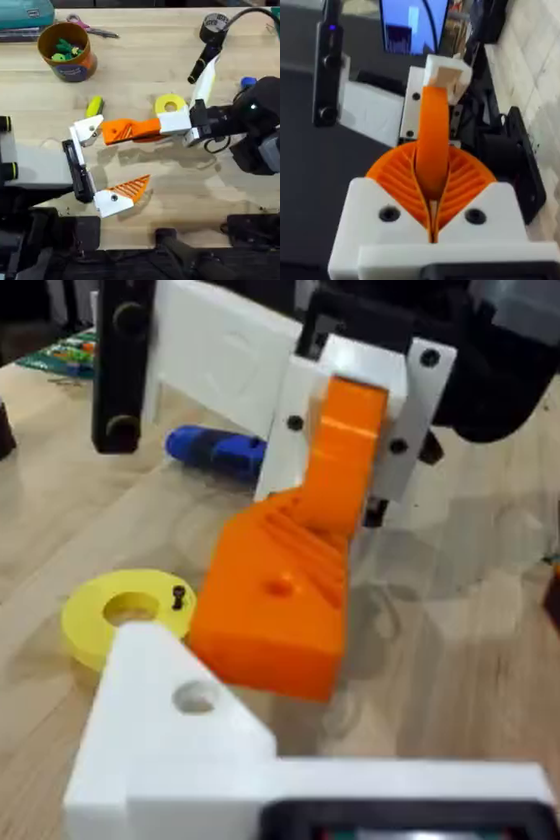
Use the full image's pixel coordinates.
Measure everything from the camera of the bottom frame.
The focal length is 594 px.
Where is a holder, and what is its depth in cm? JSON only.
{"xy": [181, 726], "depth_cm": 13.5}
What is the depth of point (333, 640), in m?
0.146
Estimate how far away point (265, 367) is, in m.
0.289
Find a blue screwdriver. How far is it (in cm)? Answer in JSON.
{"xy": [219, 447], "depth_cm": 55.6}
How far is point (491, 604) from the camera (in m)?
0.443
